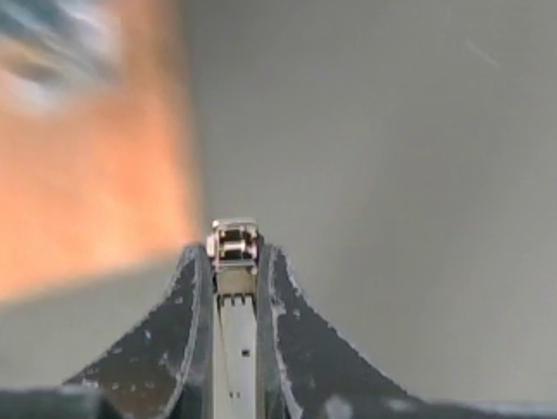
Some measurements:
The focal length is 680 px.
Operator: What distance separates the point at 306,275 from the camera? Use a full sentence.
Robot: The camera is separated from the point at 306,275 by 0.525 metres.
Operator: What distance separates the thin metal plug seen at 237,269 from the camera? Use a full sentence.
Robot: The camera is separated from the thin metal plug seen at 237,269 by 0.139 metres.
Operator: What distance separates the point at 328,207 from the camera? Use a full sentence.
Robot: The camera is separated from the point at 328,207 by 0.540 metres.
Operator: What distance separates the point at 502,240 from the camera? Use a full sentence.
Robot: The camera is separated from the point at 502,240 by 0.495 metres.
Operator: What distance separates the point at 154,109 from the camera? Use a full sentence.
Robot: The camera is separated from the point at 154,109 by 0.612 metres.
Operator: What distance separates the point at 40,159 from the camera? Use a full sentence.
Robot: The camera is separated from the point at 40,159 by 0.626 metres.
